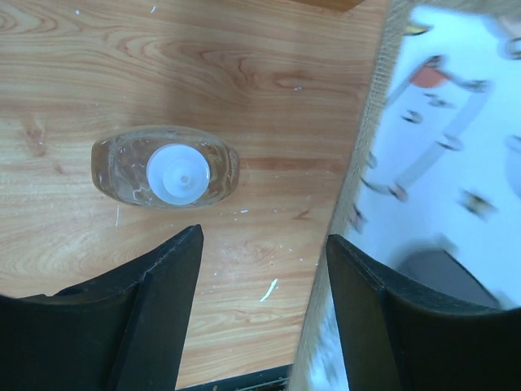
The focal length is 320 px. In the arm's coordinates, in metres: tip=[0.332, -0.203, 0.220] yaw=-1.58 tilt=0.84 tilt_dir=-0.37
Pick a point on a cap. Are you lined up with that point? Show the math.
Cap: at (177, 169)
Where the gripper would land if it went straight down: (195, 195)
Error right in the image ≈ -0.038 m
Error up in the image ≈ 0.031 m
Image right, in the arm's axes = (cos(yaw), sin(yaw)) = (cos(-1.58), sin(-1.58)) = (-0.009, -1.000)
Image up, in the arm's axes = (-sin(yaw), cos(yaw)) = (1.000, -0.009)
Move = error right * image right + error up * image up = -0.038 * (-0.009, -1.000) + 0.031 * (1.000, -0.009) = (0.031, 0.038) m
Target = tip + move = (0.332, -0.203) + (0.031, 0.038) = (0.363, -0.165) m
Length of the move = sqrt(0.031^2 + 0.038^2) = 0.049 m
Lined up (within 0.02 m)? 0.049 >= 0.02, so no
